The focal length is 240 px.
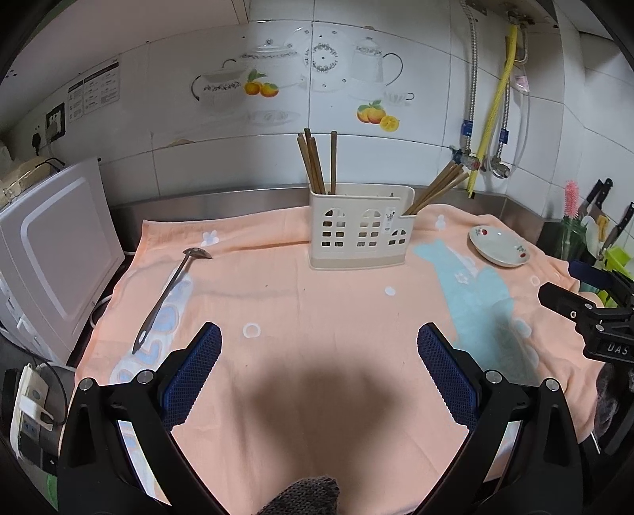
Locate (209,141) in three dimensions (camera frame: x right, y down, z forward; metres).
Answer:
(-0.216, -0.227, 0.411)

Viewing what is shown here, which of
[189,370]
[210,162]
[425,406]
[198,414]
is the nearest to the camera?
[189,370]

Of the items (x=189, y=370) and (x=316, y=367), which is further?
(x=316, y=367)

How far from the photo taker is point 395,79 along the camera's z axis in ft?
1.31

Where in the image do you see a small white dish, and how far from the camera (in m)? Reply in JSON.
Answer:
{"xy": [500, 246], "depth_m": 0.529}

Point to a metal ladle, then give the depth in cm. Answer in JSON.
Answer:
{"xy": [160, 302], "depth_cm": 32.4}

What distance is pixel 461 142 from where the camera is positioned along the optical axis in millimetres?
493

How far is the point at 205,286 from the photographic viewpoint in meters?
0.37

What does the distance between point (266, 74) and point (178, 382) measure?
48.7 centimetres

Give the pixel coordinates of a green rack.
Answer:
(617,259)

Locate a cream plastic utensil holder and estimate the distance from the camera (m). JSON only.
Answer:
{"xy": [359, 227], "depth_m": 0.403}

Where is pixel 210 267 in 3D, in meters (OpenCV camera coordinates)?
(-0.199, 0.021, 0.414)

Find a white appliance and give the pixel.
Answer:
(55, 249)

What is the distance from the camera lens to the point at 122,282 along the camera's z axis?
34.6cm

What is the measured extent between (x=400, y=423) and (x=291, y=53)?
60.0 cm

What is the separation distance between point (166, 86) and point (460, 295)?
2.272 feet

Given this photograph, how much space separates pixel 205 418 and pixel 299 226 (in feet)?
1.27

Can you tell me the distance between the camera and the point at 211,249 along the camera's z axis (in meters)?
0.46

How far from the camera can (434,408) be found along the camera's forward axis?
223mm

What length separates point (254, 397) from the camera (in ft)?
0.78

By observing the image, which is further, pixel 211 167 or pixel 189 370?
pixel 211 167

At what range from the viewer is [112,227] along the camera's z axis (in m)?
0.37
